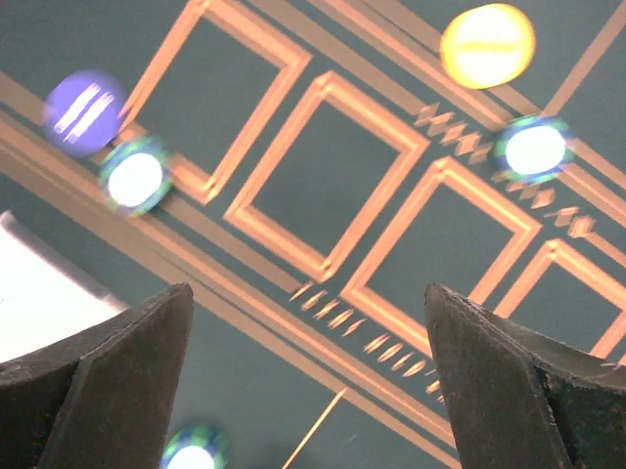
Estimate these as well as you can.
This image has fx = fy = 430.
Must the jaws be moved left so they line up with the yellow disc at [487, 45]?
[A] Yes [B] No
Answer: [B]
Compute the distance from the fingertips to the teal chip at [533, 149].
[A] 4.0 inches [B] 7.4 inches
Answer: [B]
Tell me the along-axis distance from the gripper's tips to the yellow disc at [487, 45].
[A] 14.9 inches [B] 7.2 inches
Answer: [B]
